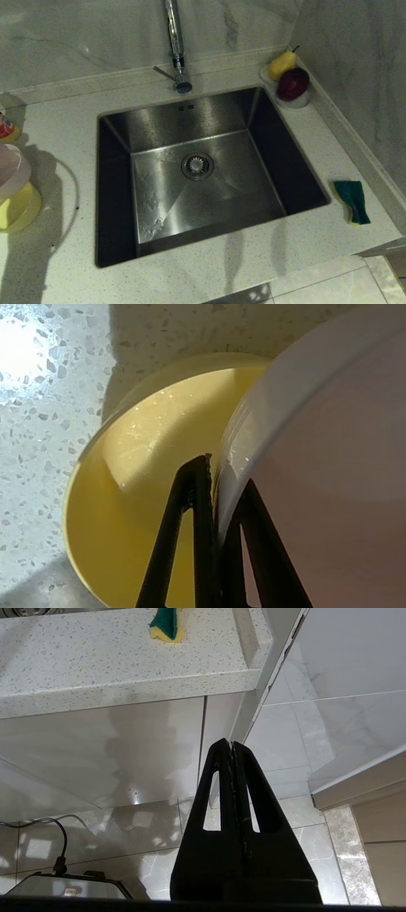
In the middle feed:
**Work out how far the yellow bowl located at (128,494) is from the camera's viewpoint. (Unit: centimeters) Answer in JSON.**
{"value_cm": 20.3}

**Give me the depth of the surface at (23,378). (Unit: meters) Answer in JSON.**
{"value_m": 0.169}

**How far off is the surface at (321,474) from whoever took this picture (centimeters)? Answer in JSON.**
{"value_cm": 16.4}

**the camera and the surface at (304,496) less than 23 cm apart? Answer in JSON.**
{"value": true}

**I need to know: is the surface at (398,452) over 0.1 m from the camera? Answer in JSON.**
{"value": true}

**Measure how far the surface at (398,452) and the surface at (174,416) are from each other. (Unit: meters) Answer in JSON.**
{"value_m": 0.084}

